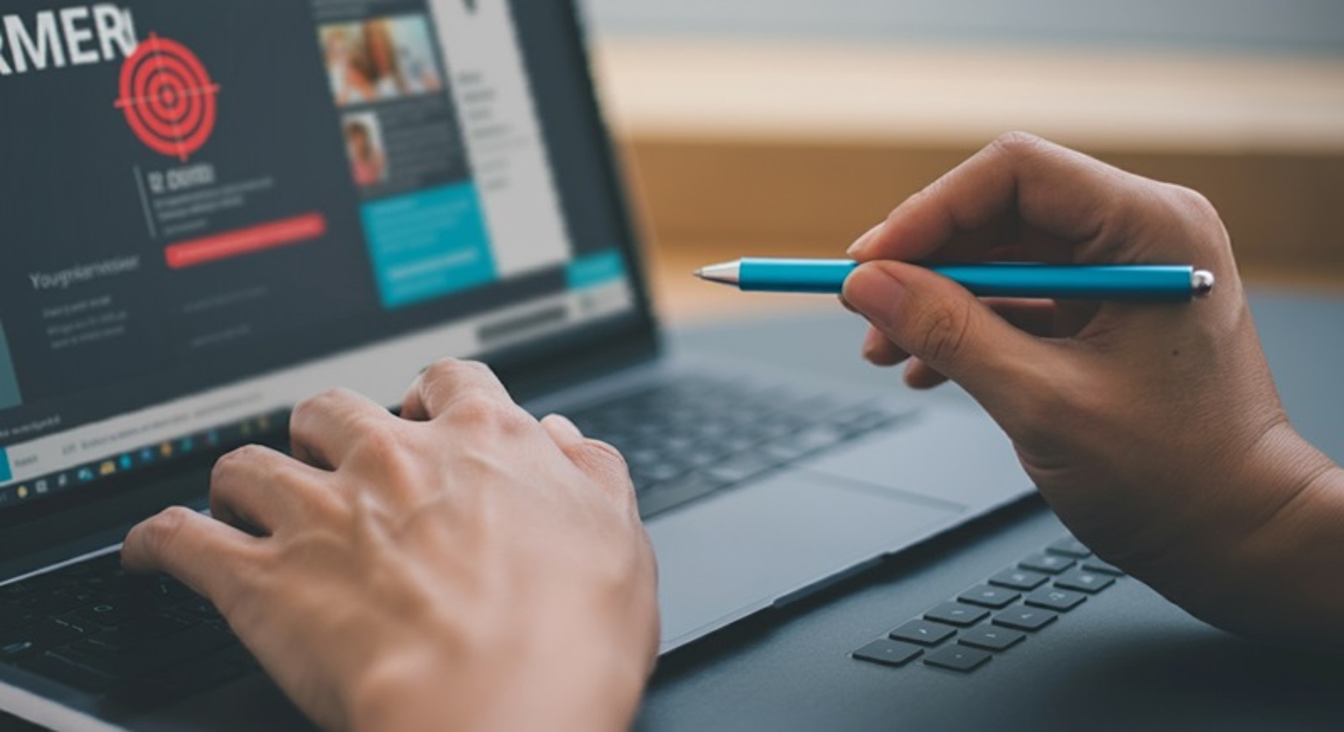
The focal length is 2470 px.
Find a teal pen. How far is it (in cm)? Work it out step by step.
Location: (978, 279)
Edges: (696, 274), (1210, 284)
Apparent size = sqrt((1210 - 696)^2 + (284 - 274)^2) = 514 px
Actual size ≈ 13.6 cm
Distance = focal length * actual size / apparent size = 2470 * 13.6 / 514 = 65.4 cm
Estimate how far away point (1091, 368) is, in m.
0.65
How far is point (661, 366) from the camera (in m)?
0.92
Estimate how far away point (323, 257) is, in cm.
81.2
